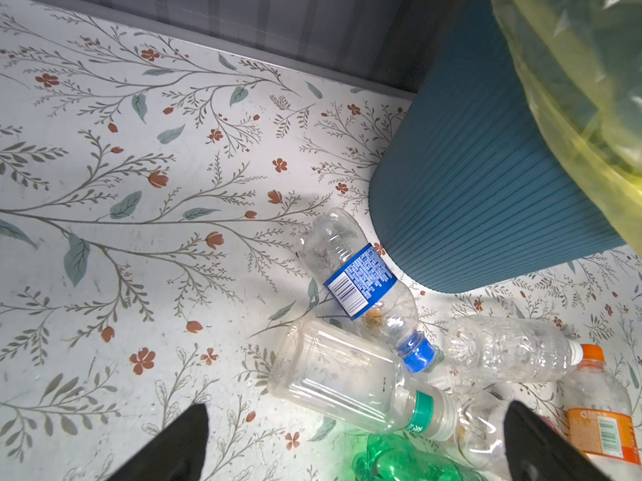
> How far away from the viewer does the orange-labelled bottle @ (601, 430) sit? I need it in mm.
270
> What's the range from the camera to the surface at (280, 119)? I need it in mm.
368
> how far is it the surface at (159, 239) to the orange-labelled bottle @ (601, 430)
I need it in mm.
464
